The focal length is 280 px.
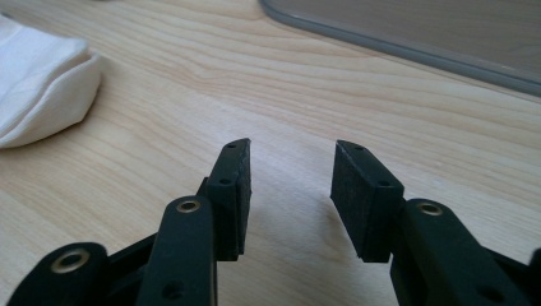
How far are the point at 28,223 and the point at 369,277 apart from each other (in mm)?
142

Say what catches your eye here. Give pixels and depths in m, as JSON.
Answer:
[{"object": "brown tray", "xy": [408, 32], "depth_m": 0.169}]

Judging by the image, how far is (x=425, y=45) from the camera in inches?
6.38

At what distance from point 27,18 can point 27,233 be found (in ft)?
0.597

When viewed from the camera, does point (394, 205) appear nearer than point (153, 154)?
Yes

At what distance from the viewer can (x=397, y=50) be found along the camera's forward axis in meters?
0.162

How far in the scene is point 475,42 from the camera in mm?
161

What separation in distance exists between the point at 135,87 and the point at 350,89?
4.78 inches

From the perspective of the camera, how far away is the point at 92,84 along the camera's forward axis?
15.7 centimetres

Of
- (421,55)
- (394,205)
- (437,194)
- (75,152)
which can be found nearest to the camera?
(394,205)

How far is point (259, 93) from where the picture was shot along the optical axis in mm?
151

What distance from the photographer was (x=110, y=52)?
17.9 centimetres

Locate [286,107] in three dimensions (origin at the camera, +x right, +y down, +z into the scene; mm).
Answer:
(9, -23, 145)

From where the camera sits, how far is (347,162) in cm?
8.5

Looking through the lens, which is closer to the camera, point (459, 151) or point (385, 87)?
point (459, 151)

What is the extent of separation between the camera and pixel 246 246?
108 millimetres

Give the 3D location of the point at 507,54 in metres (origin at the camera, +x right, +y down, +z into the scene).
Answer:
(0.133, -0.055, 0.155)

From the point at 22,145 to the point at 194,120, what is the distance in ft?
0.292
